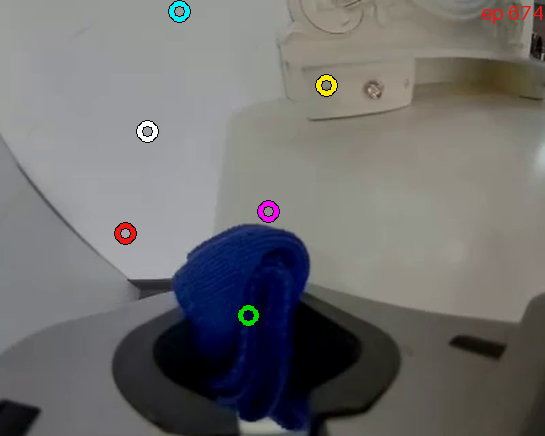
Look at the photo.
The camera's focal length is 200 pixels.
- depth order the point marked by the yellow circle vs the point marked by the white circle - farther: the point marked by the white circle
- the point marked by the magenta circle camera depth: 0.20 m
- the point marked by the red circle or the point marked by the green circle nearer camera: the point marked by the green circle
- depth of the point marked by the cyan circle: 0.22 m
